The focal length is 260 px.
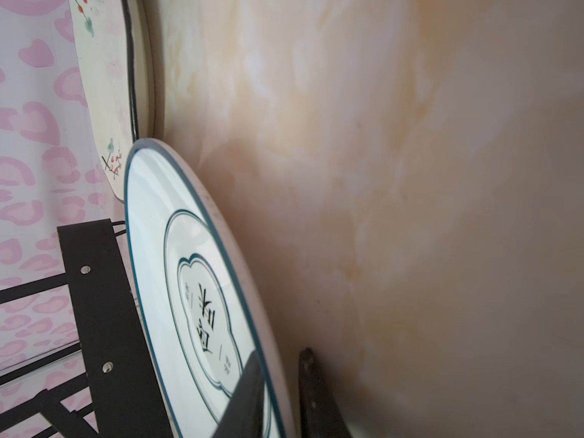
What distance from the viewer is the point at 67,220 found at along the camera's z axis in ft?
1.680

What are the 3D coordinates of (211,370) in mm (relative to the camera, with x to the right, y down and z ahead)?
(-48, 84, 150)

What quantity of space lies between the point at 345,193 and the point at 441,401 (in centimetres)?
5.3

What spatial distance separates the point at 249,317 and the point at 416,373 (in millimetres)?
46

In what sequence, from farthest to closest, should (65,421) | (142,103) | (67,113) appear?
(67,113) → (65,421) → (142,103)

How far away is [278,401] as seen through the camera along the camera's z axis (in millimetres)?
67

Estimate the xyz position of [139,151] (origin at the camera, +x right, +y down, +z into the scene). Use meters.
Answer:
(-0.085, -0.035, 0.138)

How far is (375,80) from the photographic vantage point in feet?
0.200

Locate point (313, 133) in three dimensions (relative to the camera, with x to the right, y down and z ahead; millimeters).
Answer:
(6, -24, 77)

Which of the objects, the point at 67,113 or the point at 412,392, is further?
the point at 67,113

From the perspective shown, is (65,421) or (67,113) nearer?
(65,421)

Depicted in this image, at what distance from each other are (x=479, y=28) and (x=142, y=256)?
0.214m

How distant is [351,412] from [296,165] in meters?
0.079

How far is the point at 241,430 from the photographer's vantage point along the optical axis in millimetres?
60

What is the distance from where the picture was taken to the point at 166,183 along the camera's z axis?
135 millimetres

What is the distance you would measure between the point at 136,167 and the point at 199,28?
0.082 meters

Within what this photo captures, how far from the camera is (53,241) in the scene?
52.5cm

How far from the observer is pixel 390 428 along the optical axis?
75mm

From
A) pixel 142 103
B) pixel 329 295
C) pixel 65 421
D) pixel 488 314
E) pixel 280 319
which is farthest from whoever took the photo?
pixel 65 421

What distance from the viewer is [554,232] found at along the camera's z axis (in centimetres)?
4.4

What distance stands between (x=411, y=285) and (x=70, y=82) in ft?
1.715

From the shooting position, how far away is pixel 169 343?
190 mm

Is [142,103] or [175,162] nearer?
[175,162]
